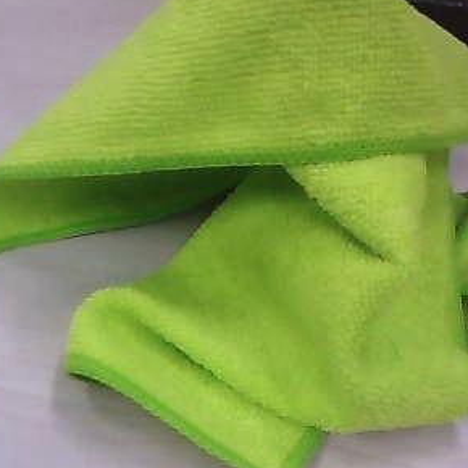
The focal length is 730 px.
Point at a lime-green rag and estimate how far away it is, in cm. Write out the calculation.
Pixel: (351, 296)
Edge pixels: (117, 51), (465, 412)
Apparent span = sqrt((465 - 117)^2 + (412 - 51)^2) = 501 px
Real span ≈ 14.4 cm
Distance from the camera = focal length * real span / apparent span = 730 * 14.4 / 501 = 21.0 cm
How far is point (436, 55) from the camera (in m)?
0.211
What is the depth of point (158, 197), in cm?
28.0
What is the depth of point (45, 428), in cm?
21.8
